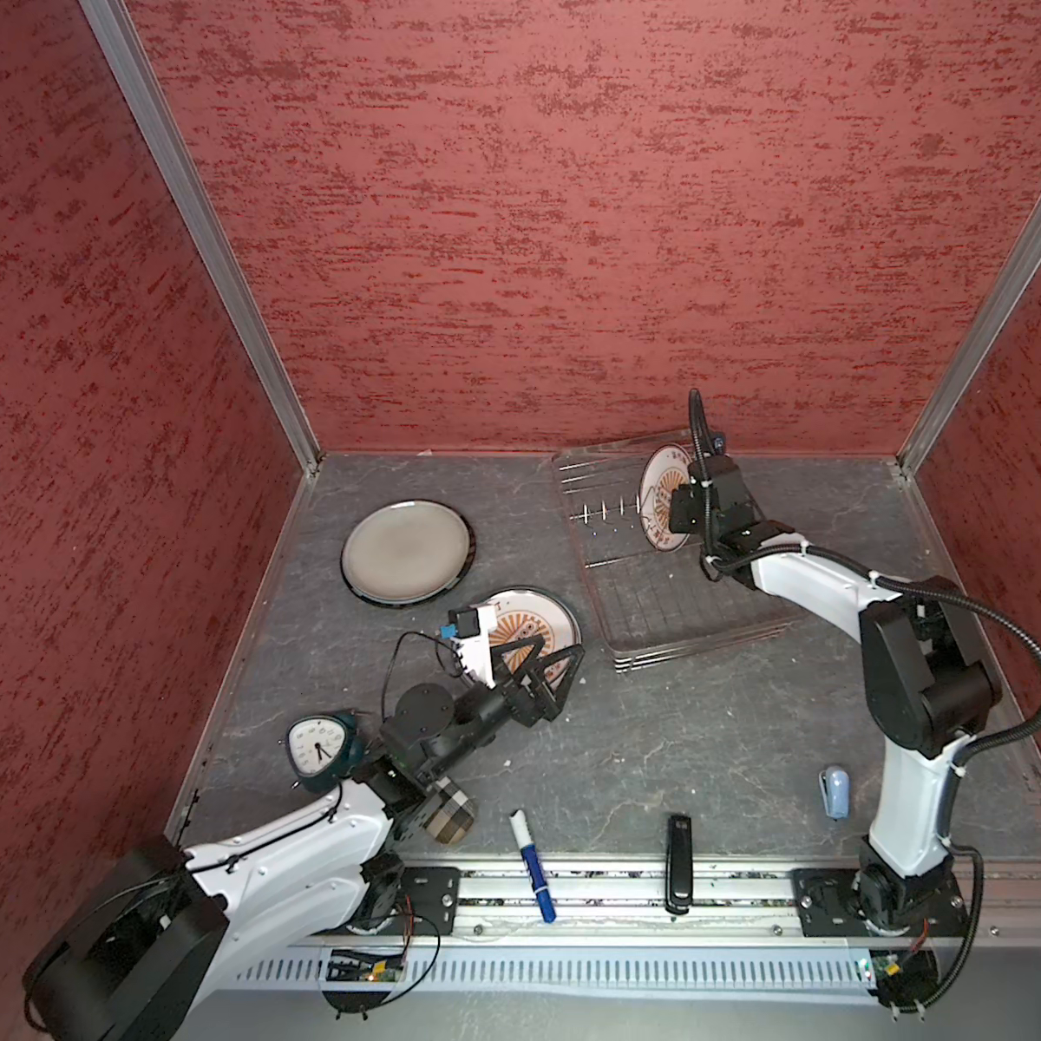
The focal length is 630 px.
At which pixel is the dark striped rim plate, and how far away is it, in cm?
(402, 553), 105.5 cm
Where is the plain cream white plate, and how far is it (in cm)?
(403, 553), 105.7 cm
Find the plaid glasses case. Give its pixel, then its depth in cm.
(450, 819), 78.4 cm
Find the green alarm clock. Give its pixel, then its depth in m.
(325, 749), 0.833 m
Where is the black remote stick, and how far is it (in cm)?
(678, 830), 78.3 cm
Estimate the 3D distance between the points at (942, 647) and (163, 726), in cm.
95.4
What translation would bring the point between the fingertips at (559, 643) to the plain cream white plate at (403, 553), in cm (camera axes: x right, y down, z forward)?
-27.3, -9.4, 28.5
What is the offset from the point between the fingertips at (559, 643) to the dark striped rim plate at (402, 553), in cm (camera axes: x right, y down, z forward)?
-27.6, -9.3, 28.3
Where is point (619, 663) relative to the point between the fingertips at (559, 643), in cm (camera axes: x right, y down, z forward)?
8.0, 5.1, 11.1
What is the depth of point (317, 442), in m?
1.27
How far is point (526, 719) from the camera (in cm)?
69.1
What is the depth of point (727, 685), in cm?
94.6
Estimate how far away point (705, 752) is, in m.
0.88
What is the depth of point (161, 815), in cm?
84.5
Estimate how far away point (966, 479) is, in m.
1.13
